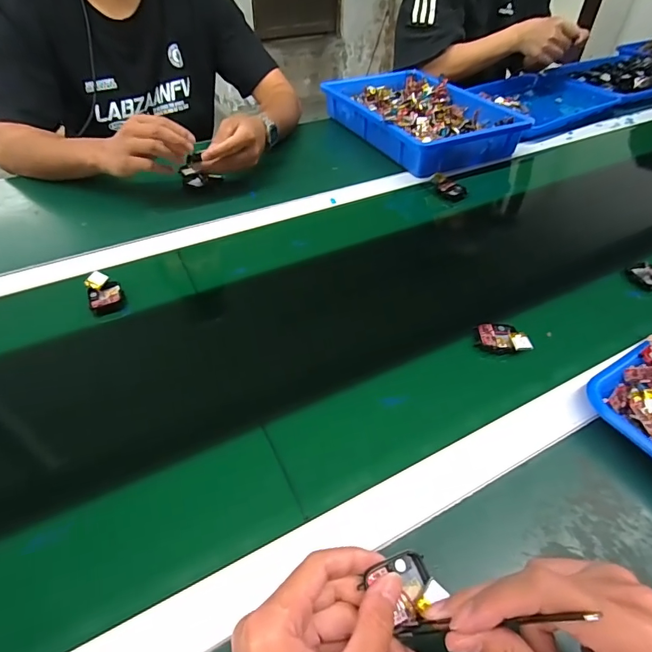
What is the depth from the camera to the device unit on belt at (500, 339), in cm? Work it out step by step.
Edge pixels: (475, 339), (531, 341)
Actual size parallel to the image plane ≈ 6.1 cm
Size in the image = √((531 − 475)² + (341 − 339)²) = 56 px
Focal length ≈ 420 px
Depth = focal length × actual size / size in the image = 420 × 6.1 / 56 = 45.8 cm
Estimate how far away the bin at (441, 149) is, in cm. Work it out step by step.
Edge pixels: (321, 84), (503, 158)
Actual size parallel to the image plane ≈ 39.3 cm
Size in the image = √((503 − 321)² + (158 − 84)²) = 196 px
Depth = focal length × actual size / size in the image = 420 × 39.3 / 196 = 84.2 cm
